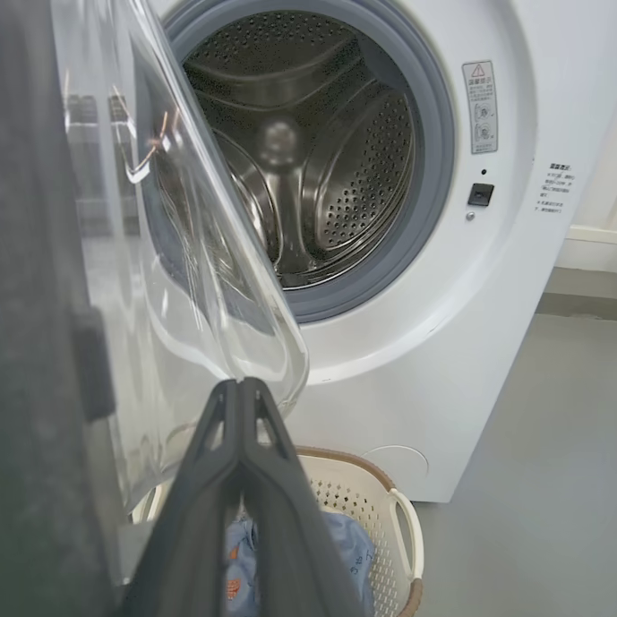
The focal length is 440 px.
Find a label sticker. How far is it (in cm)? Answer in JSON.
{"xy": [478, 70], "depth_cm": 37.8}
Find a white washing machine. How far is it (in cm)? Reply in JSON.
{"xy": [410, 113], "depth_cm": 40.3}
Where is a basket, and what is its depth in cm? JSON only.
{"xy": [355, 489], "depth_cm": 54.2}
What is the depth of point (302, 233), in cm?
75.2
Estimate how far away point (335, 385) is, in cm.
52.8
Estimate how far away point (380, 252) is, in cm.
47.3
